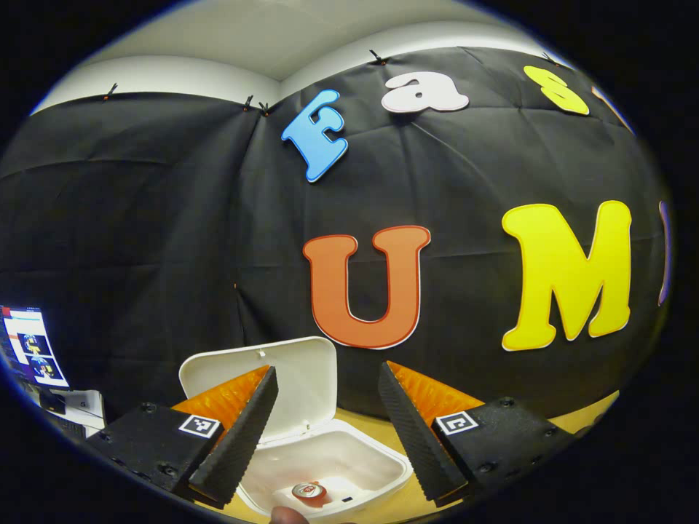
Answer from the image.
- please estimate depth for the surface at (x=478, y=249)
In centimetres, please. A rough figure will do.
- 39cm or so.
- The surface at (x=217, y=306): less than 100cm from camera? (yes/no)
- Yes
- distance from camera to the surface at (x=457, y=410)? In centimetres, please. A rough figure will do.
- Looks like 8cm.
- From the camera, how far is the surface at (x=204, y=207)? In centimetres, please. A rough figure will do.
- Close to 60cm.
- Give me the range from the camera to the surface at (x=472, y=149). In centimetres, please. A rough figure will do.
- The camera is 39cm from the surface at (x=472, y=149).
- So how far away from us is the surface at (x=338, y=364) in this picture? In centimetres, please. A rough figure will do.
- 53cm.
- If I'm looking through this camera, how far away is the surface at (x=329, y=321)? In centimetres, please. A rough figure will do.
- The camera is 54cm from the surface at (x=329, y=321).
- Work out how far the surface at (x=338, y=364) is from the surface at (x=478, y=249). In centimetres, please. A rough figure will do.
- I get 44cm.
